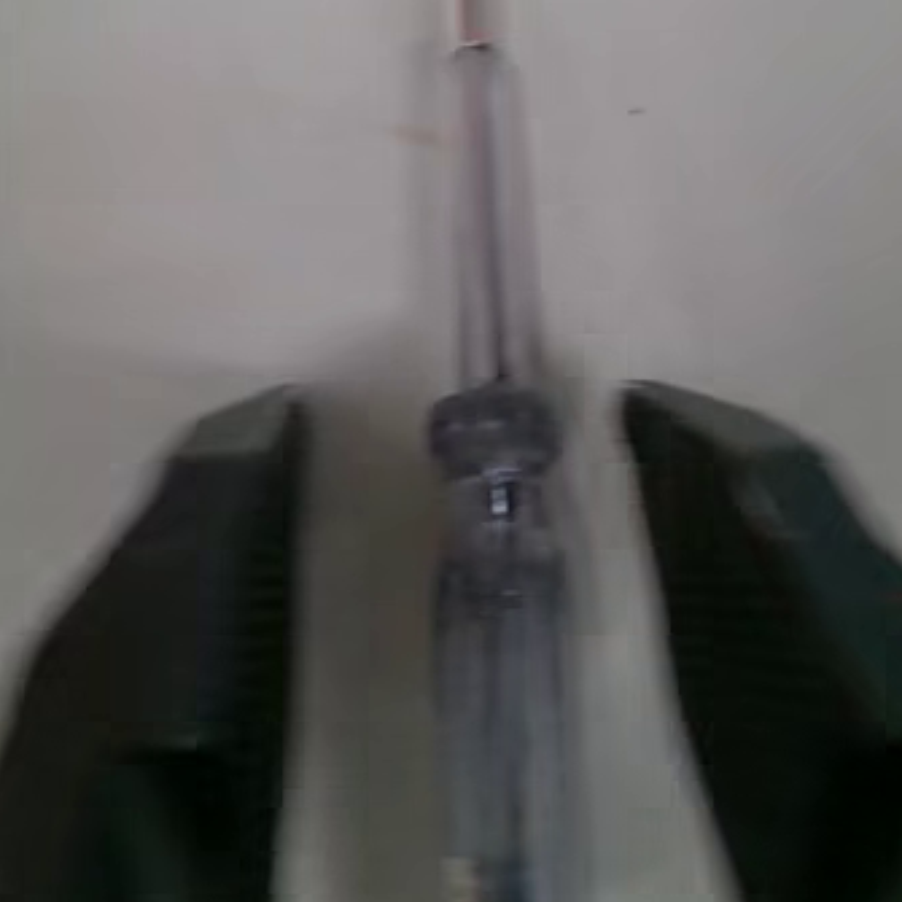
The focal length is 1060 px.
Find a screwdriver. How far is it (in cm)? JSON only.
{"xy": [496, 426], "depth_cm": 9.2}
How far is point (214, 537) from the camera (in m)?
0.073
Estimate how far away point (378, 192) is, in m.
0.112
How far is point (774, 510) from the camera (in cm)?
7.1
